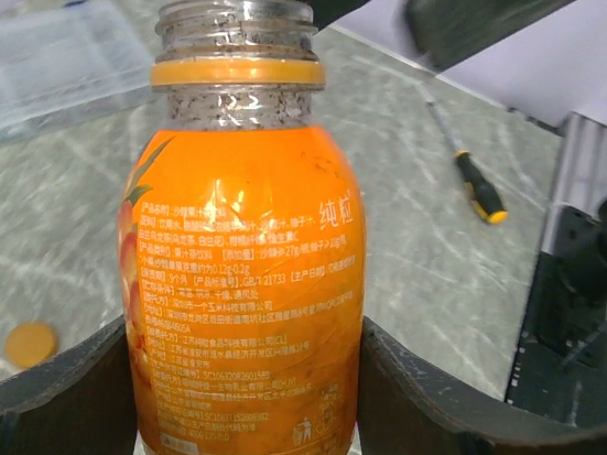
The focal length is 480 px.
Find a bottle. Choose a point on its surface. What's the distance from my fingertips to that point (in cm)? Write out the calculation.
Where the fingertips would meet: at (253, 323), depth ≈ 14.9 cm
Bottle: at (244, 214), depth ≈ 9.3 cm
Ahead = object depth − fingertip depth = 9.3 − 14.9 = -5.6 cm
Right of the fingertips ≈ 0.0 cm
Down from the fingertips ≈ -2.8 cm
Straight-line distance = √(ahead² + right² + down²) = √((-5.6)² + 0.0² + (-2.8)²) = 6.3 cm
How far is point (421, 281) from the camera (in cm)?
49.9
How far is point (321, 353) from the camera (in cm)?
10.6
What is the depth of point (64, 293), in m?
0.43
